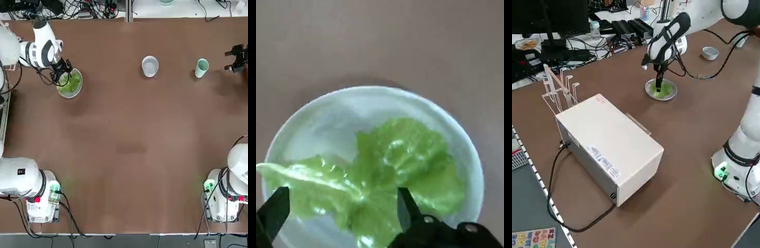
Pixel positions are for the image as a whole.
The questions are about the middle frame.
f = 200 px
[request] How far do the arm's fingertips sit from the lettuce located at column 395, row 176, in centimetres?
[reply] I'd put it at 4.5 centimetres.
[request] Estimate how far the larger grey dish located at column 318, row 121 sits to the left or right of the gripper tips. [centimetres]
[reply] 2.3 centimetres left.
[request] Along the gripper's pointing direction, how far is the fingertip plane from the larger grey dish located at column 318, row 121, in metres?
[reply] 0.021 metres ahead.
